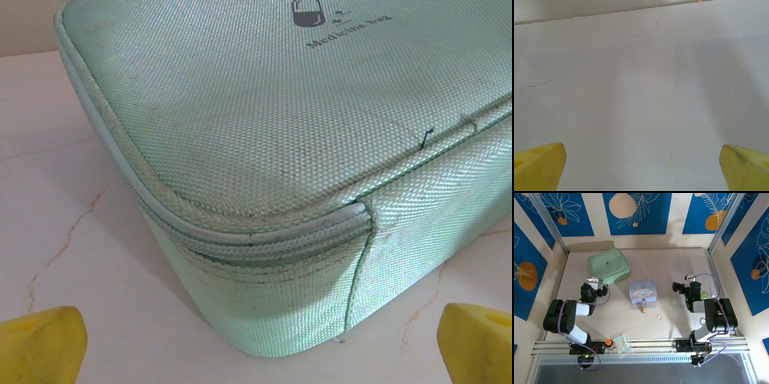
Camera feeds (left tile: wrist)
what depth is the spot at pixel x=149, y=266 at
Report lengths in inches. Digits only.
7.5
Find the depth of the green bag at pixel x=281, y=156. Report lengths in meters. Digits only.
0.108
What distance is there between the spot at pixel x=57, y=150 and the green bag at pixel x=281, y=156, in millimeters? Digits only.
223
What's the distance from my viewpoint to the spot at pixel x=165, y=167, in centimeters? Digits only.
10.9
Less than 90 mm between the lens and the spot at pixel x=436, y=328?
No
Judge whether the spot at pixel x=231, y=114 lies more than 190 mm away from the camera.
No
